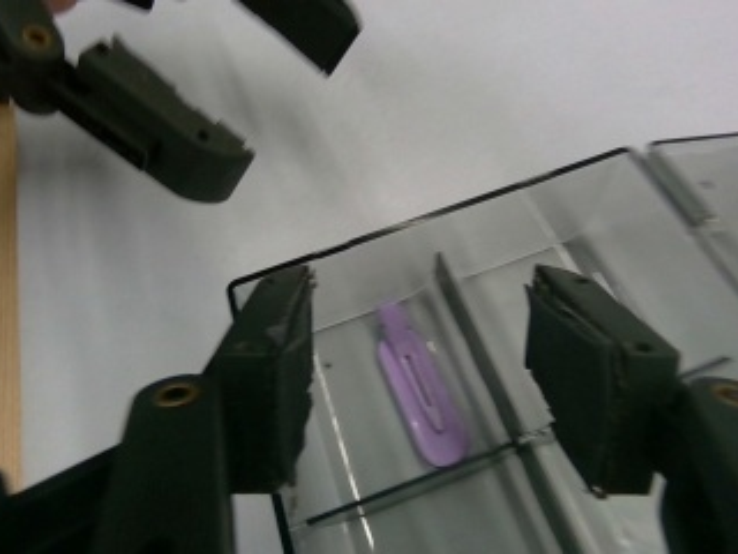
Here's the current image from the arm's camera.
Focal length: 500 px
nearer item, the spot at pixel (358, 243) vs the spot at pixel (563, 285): spot at pixel (563, 285)
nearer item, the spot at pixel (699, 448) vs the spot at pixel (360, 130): spot at pixel (699, 448)
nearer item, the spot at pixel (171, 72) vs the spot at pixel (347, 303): spot at pixel (347, 303)
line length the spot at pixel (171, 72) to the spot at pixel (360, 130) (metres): 0.108
